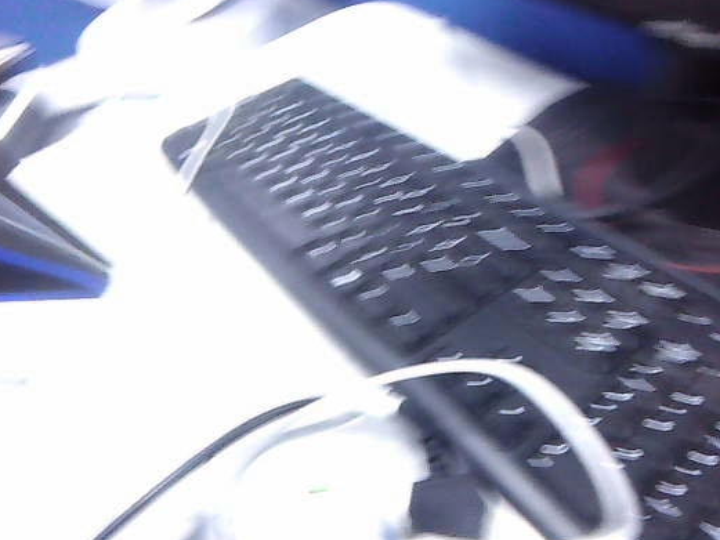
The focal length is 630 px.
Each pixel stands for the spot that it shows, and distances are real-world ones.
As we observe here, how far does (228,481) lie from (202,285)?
0.138 metres

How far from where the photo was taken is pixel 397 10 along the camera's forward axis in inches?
25.03

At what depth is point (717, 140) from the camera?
0.329 m

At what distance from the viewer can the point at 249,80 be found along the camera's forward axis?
1.864 ft

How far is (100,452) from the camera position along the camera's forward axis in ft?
1.092

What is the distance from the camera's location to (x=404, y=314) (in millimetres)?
314

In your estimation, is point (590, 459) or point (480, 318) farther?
point (480, 318)

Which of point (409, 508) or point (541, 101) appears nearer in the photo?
point (409, 508)

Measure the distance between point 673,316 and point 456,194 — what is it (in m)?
0.137

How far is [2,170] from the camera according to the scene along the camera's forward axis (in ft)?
0.613

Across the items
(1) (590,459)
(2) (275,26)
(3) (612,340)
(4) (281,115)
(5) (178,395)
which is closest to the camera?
(1) (590,459)

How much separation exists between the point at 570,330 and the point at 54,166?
1.408 ft

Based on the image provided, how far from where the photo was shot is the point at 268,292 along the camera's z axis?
390 millimetres

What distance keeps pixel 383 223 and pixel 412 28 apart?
1.044 ft

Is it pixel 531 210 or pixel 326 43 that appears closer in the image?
pixel 531 210

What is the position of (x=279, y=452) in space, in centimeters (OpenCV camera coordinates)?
(-4.0, 9.0, 31.1)

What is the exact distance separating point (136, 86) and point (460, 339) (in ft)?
1.529

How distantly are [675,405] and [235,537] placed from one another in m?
0.200

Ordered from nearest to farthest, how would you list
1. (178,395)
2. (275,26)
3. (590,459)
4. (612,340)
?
(590,459)
(612,340)
(178,395)
(275,26)

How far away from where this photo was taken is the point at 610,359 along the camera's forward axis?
283 millimetres

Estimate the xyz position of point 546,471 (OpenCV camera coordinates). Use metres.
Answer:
(0.074, 0.080, 0.252)

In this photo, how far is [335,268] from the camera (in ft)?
1.128

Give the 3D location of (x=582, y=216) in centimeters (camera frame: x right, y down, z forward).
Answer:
(12.3, -3.0, 35.0)
